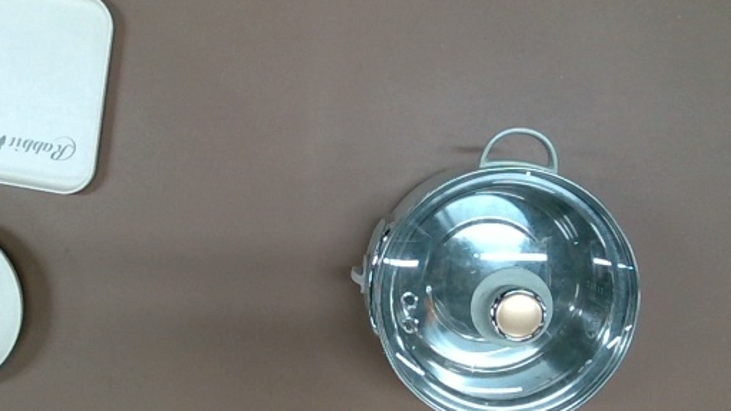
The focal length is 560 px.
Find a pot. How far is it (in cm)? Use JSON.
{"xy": [505, 311], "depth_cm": 45.2}
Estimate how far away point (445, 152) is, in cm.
61.9
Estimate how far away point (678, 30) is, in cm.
60.7
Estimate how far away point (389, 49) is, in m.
0.61
